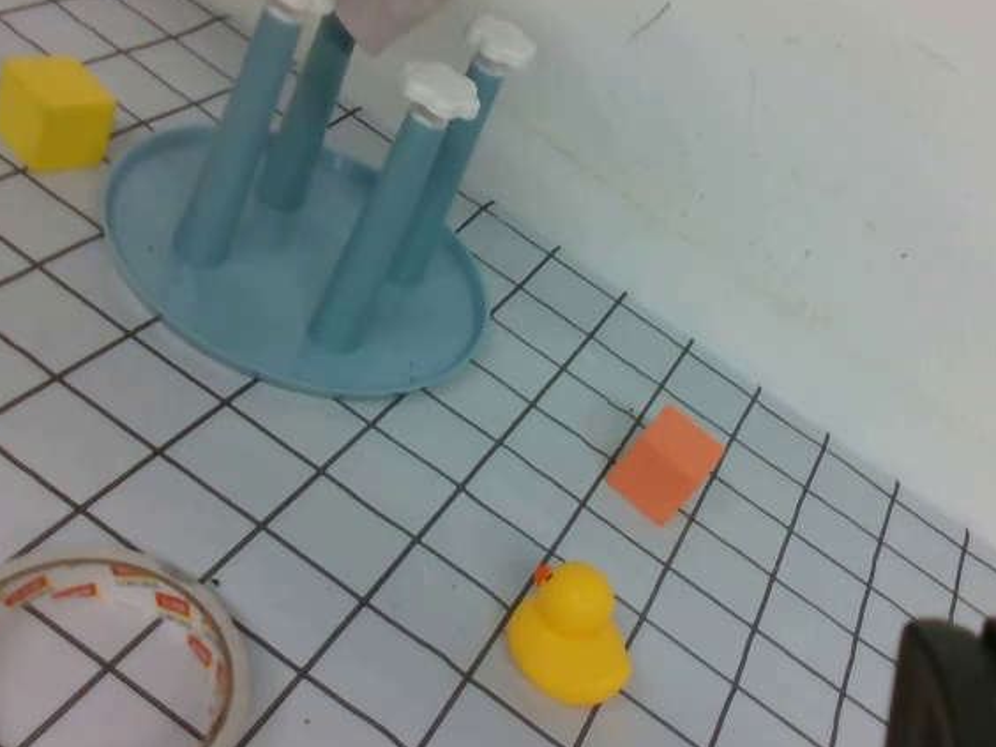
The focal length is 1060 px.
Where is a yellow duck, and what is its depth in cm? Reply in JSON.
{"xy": [564, 641], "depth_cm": 39.7}
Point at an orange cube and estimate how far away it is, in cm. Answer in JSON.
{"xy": [675, 456], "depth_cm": 48.4}
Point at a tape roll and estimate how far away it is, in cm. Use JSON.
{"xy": [82, 573], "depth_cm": 33.9}
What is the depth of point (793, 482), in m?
0.57
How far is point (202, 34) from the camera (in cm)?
61.1
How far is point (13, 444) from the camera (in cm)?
37.4
